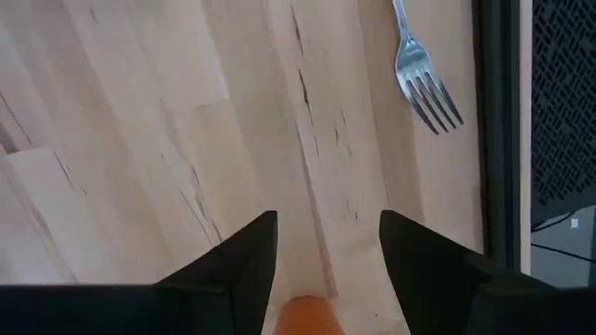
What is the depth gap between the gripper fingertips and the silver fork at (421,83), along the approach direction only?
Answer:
I'd say 0.138 m.
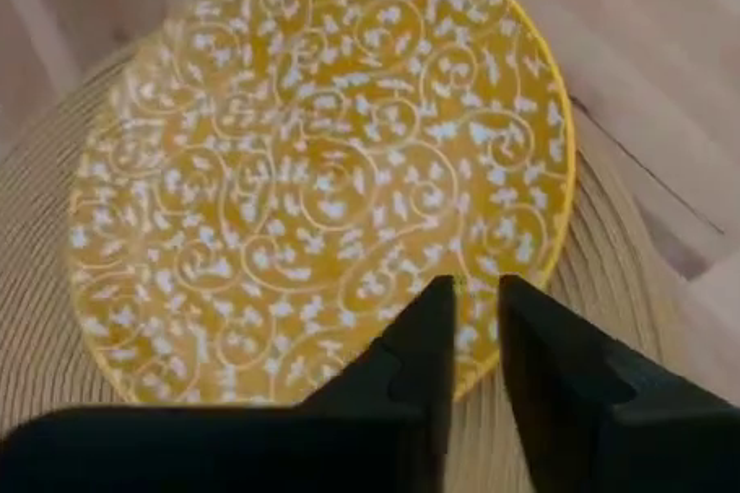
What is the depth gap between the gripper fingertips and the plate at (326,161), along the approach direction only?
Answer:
I'd say 0.118 m.
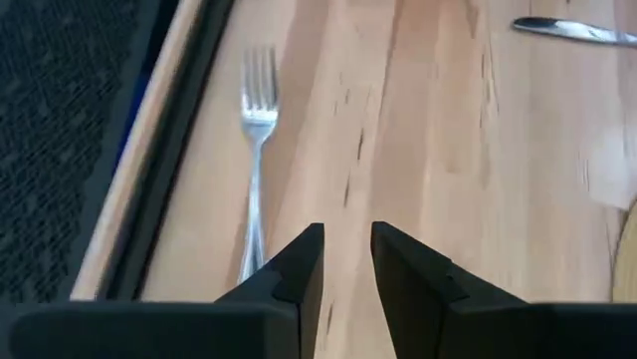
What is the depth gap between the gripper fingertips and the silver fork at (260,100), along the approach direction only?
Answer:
I'd say 0.166 m.
